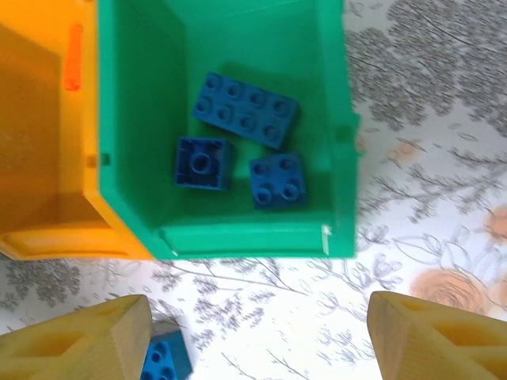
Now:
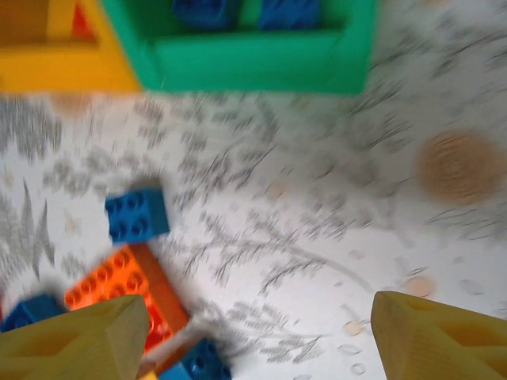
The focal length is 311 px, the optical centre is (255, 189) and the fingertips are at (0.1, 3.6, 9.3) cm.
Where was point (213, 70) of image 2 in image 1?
[217, 247]
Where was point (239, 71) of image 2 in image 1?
[241, 248]
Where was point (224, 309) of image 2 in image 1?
out of view
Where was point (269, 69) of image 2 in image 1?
[267, 246]
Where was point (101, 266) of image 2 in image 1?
out of view
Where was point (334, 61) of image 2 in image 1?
[325, 237]
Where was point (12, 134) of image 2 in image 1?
[32, 283]
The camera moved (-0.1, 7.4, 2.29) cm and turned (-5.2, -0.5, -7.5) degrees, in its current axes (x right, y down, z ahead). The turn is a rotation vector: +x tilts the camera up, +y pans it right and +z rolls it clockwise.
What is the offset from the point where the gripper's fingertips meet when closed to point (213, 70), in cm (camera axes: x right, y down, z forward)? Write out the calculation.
In image 1: (217, 247)
Lens distortion: small
Corrected for the turn = (217, 247) rotated by (5.2, 0.5, 7.5) degrees = (215, 213)
Parallax in y = 213 − 70 = 143 px
Pixels from centre = 213 − 189 = 24 px
Depth = (focal length × move down − pixels from centre × move ahead) ÷ parallax = (311 × 7.4 − 24 × 2.29) ÷ 143 = (2301.4 − 54.96) ÷ 143 = 2246.44 ÷ 143 = 15.7 cm
Right of the camera = (x − centre x) × depth ÷ focal length = (213 − 255) × 15.7 ÷ 311 = -2.1 cm
Down from the camera = (y − centre y) × depth ÷ focal length = (70 − 189) × 15.7 ÷ 311 = -6.0 cm
From the fingertips = (right, down, depth) − fingertips = (-2.1, -6.0, 15.7) − (0.1, 3.6, 9.3) = (-2.2, -9.6, 6.4) cm
Between the fingers? no
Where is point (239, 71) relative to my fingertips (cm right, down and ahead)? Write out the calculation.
In image 1: (241, 248)
Lens distortion: small
Corrected for the turn = (241, 248) rotated by (5.2, 0.5, 7.5) degrees = (238, 217)
Parallax in y = 217 − 71 = 146 px
Pixels from centre = 217 − 189 = 28 px
Depth = (focal length × move down − pixels from centre × move ahead) ÷ parallax = (311 × 7.4 − 28 × 2.29) ÷ 146 = (2301.4 − 64.12) ÷ 146 = 2237.28 ÷ 146 = 15.3 cm
Right of the camera = (x − centre x) × depth ÷ focal length = (239 − 255) × 15.3 ÷ 311 = -0.8 cm
Down from the camera = (y − centre y) × depth ÷ focal length = (71 − 189) × 15.3 ÷ 311 = -5.8 cm
From the fingertips = (right, down, depth) − fingertips = (-0.8, -5.8, 15.3) − (0.1, 3.6, 9.3) = (-0.9, -9.4, 6.0) cm
Between the fingers? no
